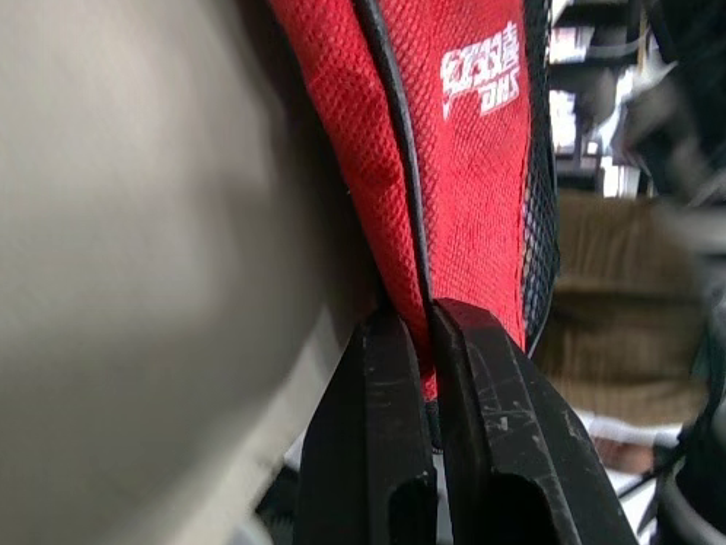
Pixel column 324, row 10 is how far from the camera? 68 millimeters
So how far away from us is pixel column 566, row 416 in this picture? 69 millimeters
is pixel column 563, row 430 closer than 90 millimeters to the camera yes
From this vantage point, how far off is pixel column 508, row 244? 144 millimeters
